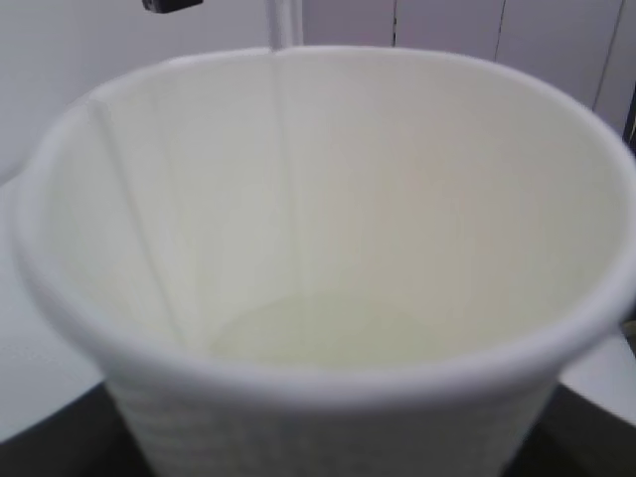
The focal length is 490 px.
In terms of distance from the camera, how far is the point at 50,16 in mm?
583

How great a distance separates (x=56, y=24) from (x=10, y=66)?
0.253 feet

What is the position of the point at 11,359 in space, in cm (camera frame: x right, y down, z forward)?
(-20.1, 9.0, 32.3)

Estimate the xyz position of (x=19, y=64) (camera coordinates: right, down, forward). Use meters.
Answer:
(-0.343, -0.182, 0.567)

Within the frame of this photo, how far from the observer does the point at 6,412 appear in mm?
288

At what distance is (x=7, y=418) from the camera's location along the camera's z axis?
285 mm

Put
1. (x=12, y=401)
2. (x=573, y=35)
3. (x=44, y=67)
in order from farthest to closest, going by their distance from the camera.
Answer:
(x=573, y=35)
(x=44, y=67)
(x=12, y=401)

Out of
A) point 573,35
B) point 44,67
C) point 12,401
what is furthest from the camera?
point 573,35

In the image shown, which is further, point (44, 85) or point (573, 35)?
point (573, 35)

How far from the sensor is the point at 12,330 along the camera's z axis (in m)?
0.344

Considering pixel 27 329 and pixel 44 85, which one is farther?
pixel 44 85

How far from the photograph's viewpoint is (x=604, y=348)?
321 mm

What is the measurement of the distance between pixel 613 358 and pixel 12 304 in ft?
1.376

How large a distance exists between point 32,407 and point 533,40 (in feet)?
7.472

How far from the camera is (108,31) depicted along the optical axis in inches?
26.03

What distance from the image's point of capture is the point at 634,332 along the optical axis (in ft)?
1.107

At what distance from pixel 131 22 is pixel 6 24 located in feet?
0.593

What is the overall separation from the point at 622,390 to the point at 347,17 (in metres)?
1.888

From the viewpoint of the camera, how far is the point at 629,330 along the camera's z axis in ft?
1.112

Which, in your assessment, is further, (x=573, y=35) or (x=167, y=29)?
(x=573, y=35)

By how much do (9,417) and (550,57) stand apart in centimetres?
234.6

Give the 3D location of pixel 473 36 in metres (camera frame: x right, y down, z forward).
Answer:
(0.653, -0.782, 2.069)

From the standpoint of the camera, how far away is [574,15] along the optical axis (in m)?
2.049
